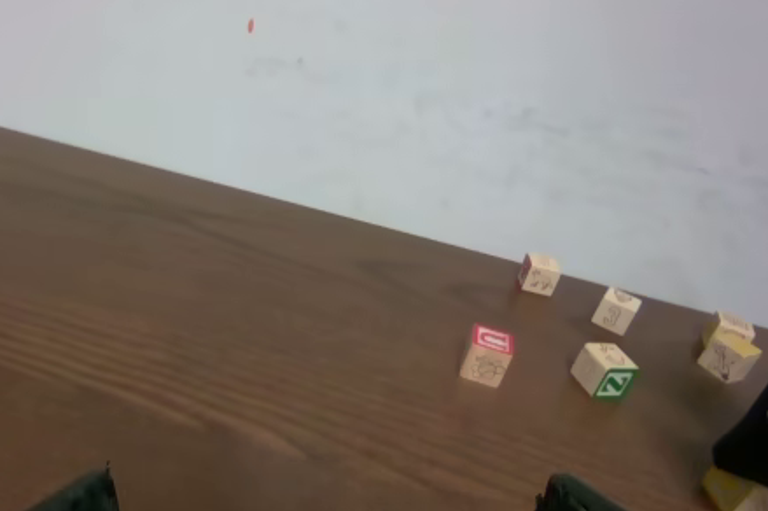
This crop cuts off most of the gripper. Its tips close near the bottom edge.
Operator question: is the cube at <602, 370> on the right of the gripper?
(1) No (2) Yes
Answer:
2
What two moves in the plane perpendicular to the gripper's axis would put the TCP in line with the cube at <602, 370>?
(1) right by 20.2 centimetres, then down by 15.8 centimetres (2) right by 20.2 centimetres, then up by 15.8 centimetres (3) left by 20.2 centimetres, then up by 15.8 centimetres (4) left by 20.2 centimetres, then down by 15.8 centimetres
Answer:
1
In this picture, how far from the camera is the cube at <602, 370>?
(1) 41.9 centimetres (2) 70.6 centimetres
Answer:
1
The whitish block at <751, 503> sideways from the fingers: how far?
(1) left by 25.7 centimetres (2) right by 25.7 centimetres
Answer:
2
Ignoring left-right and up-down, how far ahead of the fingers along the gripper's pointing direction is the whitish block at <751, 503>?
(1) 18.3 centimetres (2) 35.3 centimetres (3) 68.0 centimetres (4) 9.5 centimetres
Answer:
1
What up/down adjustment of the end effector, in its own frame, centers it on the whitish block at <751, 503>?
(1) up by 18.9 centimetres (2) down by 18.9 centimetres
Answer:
2
